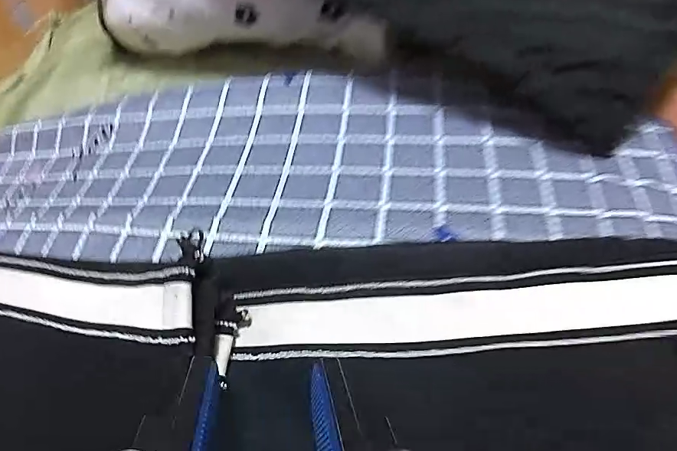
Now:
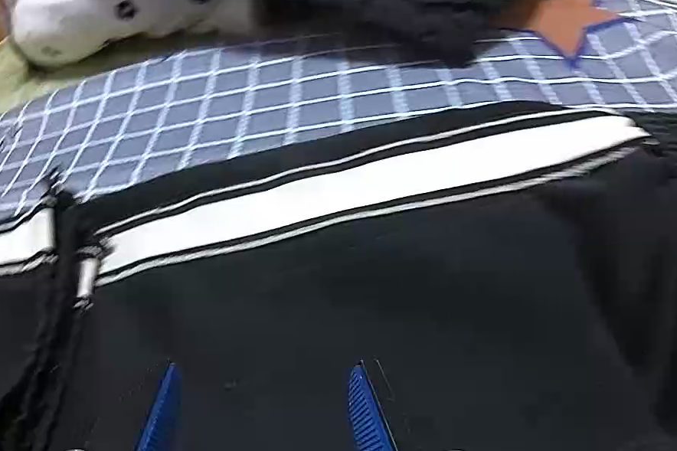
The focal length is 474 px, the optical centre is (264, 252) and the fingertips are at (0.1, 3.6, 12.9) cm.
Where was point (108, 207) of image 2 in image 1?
[249, 275]
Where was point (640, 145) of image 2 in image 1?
out of view
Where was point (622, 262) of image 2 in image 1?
out of view
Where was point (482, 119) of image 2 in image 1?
[637, 256]
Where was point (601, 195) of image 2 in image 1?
out of view
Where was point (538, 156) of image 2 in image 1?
out of view
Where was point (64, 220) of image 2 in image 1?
[203, 291]
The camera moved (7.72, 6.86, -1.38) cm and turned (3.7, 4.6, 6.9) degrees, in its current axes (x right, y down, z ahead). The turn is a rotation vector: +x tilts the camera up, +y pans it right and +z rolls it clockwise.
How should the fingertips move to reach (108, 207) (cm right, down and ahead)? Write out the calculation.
In image 1: (249, 275)
Lens distortion: small
With the camera's turn undone = (249, 275) rotated by (-3.7, -4.6, -6.9) degrees = (215, 310)
Disparity in x = 215 - 108 = 107 px
Pixels from centre = 215 - 264 = -49 px
Depth = (focal length * move right - pixels from centre * move ahead) / disparity = (474 * 7.72 - (-49) * (-1.38)) / 107 = (3659.28 - 67.62) / 107 = 3591.66 / 107 = 33.6 cm
Right of the camera ~ -11.5 cm
Down from the camera ~ -3.3 cm
From the fingertips = (right, down, depth) - fingertips = (-11.5, -3.3, 33.6) - (0.1, 3.6, 12.9) = (-11.6, -6.9, 20.7) cm
Between the fingers? no
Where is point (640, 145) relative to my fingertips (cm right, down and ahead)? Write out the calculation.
In image 1: out of view, so can't triangulate
Depth ~ 18.8 cm
Right of the camera ~ 20.0 cm
Down from the camera ~ -5.7 cm
From the fingertips = (right, down, depth) - fingertips = (20.0, -5.7, 18.8) - (0.1, 3.6, 12.9) = (19.9, -9.3, 5.9) cm
Between the fingers? no
